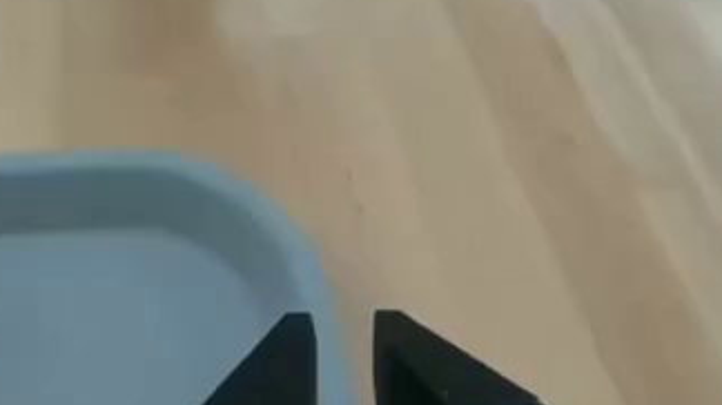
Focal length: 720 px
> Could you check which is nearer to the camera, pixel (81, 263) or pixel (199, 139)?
pixel (81, 263)
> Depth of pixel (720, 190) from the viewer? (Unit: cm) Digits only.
33.6
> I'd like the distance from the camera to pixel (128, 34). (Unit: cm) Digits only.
32.3
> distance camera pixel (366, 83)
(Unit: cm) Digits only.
33.3
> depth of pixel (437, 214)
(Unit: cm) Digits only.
29.4
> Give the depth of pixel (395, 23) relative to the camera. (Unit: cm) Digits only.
36.4
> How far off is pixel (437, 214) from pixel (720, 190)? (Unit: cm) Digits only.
13.5
